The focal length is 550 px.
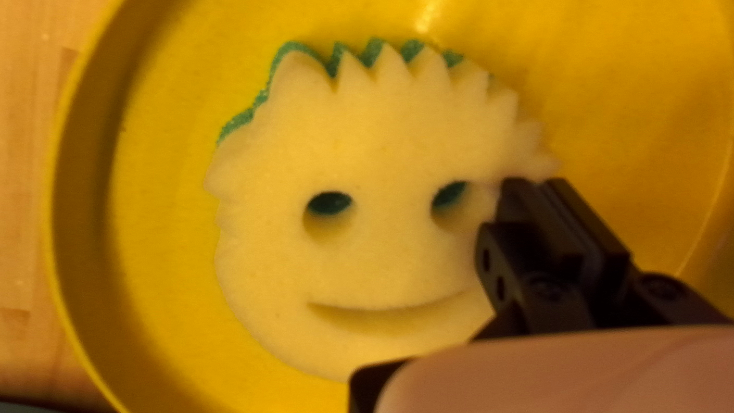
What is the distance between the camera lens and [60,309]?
159 mm

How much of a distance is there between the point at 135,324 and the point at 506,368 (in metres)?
0.154

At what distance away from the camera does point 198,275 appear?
190 mm

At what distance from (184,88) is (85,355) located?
0.298 ft

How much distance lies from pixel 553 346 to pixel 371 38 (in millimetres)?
110

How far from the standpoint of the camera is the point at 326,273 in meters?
0.158

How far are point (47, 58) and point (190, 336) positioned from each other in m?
0.106

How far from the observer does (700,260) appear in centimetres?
23.1

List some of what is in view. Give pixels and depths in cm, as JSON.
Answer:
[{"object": "yellow plate", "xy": [159, 160], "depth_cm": 16.9}, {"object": "sponge", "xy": [377, 148], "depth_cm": 14.7}]

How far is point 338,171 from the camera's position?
14.7cm

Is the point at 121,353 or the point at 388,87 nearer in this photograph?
the point at 388,87

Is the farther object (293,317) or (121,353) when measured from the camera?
(121,353)

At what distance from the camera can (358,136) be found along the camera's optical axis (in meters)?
0.144

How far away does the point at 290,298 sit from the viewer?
15.9 cm

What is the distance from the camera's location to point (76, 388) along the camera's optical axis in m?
0.203

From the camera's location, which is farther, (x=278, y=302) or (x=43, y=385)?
(x=43, y=385)

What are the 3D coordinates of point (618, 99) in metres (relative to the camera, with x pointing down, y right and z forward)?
(-0.036, 0.084, 0.197)

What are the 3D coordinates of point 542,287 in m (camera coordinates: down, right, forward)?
(0.017, 0.035, 0.115)
